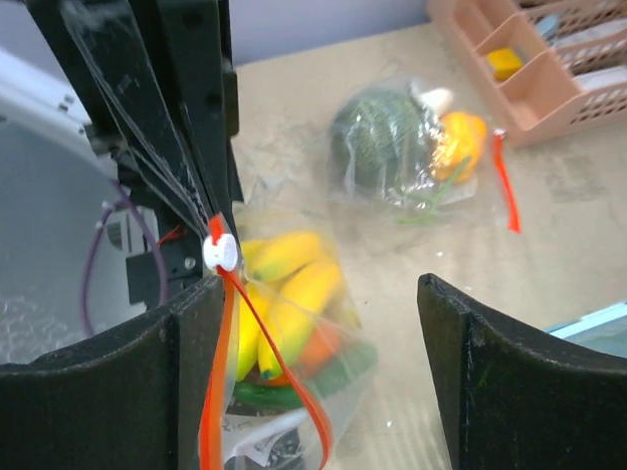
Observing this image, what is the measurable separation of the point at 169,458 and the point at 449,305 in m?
0.083

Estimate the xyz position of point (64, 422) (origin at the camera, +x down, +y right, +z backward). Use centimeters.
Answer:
(2.8, -3.8, -6.0)

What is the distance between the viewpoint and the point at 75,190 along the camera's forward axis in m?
0.559

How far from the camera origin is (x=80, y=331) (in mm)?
473

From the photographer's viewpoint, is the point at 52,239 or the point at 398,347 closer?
the point at 398,347

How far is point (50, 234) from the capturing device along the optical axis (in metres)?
0.532

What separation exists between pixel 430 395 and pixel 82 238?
478 millimetres

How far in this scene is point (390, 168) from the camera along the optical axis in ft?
1.425

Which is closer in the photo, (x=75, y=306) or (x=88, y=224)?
(x=75, y=306)

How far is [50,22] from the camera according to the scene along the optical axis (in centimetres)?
13.9

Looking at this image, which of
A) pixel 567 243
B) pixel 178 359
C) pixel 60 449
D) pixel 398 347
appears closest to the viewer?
pixel 60 449

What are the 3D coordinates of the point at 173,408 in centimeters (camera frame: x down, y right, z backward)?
(4.4, -3.5, -9.9)

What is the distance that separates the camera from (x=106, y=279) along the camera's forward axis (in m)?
0.500

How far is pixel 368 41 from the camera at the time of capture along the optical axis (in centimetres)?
66.7

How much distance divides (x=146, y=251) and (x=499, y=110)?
525 millimetres

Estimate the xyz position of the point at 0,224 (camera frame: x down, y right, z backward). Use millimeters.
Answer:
(-14, -427, -542)

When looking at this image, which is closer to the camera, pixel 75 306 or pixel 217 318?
pixel 217 318

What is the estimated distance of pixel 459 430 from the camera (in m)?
0.102

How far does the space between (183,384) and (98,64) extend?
0.113 metres

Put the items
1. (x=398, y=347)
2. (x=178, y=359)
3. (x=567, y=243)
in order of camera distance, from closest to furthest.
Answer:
(x=178, y=359)
(x=398, y=347)
(x=567, y=243)

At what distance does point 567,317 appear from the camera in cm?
45.4

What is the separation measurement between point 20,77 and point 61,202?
218mm

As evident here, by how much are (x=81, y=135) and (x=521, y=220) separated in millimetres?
521
